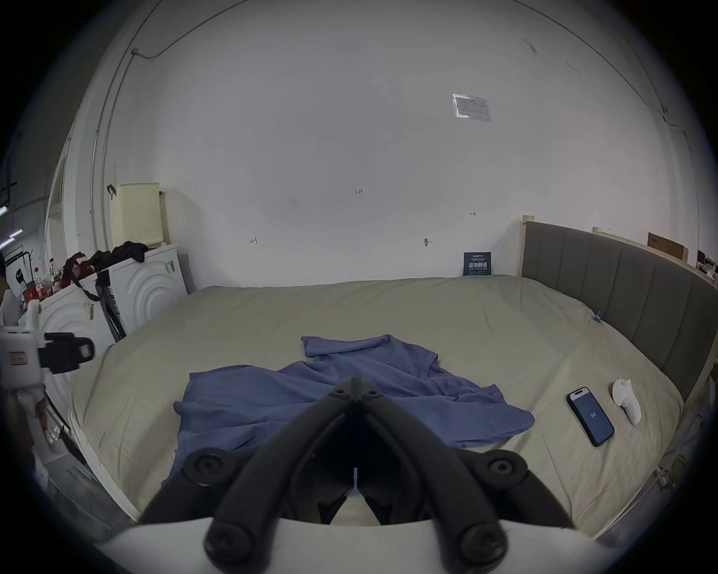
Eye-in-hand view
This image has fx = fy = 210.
> The surface at (237, 321) is how far from the camera? Use metres. Reply in plain English.
From the look of it, the surface at (237, 321) is 0.725 metres from the camera.
> If I'm looking through this camera, how far away is the surface at (269, 119)? Use metres. Reply in plain English.
In camera coordinates, the surface at (269, 119) has a depth of 0.895 metres.
> Answer this for the image: the surface at (199, 317) closer to the camera than the surface at (444, 262)? Write 1 for yes and 0 for no.
1
